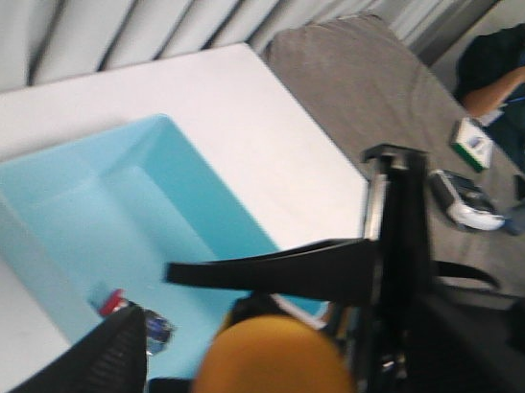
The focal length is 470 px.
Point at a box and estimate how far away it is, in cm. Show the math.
Pixel: (90, 215)
Endpoints: (45, 309), (211, 170)
Size in the image = √((211 - 45)² + (309 - 170)²) = 217 px
True size ≈ 24.5 cm
Depth = focal length × true size / size in the image = 470 × 24.5 / 217 = 53.1 cm
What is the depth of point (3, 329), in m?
0.466
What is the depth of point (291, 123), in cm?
93.3
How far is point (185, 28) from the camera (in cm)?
78.5
